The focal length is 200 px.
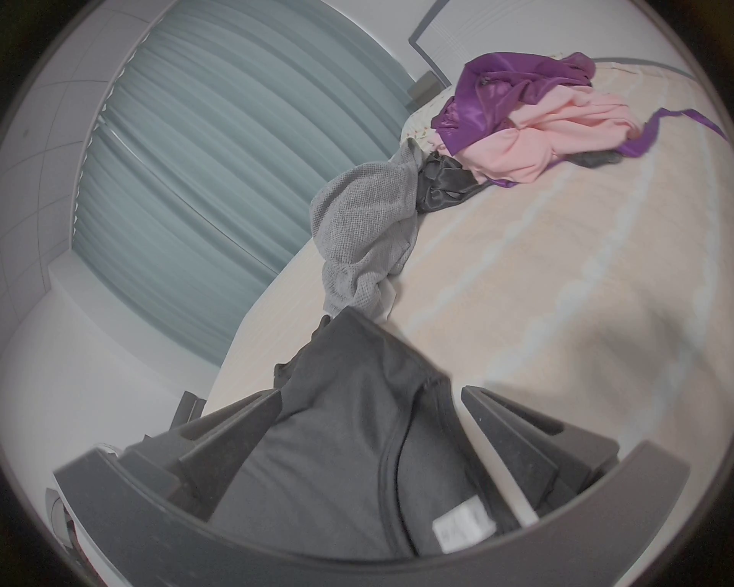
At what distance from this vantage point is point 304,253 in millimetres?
877

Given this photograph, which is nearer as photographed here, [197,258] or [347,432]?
[347,432]

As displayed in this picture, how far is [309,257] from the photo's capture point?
70.8cm

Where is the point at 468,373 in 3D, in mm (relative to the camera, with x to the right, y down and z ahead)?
(64, 49, 110)

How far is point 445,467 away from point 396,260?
200mm

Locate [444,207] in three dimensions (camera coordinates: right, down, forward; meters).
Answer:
(0.104, -0.117, 0.243)

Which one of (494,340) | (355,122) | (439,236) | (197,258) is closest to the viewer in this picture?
(494,340)

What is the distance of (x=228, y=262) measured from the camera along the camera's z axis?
1378 millimetres

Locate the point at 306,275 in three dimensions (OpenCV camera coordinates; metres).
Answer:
(-0.179, -0.055, 0.567)

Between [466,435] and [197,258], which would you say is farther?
[197,258]

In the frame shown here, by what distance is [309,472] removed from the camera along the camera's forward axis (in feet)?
0.439

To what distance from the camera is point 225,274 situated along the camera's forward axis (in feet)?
4.691

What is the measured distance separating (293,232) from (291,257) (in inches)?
7.94

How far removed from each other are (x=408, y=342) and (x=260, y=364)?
1.267 feet

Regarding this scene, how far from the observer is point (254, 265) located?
1437mm

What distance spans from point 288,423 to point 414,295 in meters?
0.196

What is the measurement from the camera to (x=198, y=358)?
73.22 inches

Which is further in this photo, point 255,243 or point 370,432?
point 255,243

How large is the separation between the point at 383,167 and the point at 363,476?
328mm

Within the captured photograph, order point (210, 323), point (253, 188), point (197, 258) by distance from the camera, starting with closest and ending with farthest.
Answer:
point (253, 188) < point (197, 258) < point (210, 323)

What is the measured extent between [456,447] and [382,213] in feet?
0.760

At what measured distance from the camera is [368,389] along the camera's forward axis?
14.8cm

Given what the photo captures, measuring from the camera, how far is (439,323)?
15.0 cm
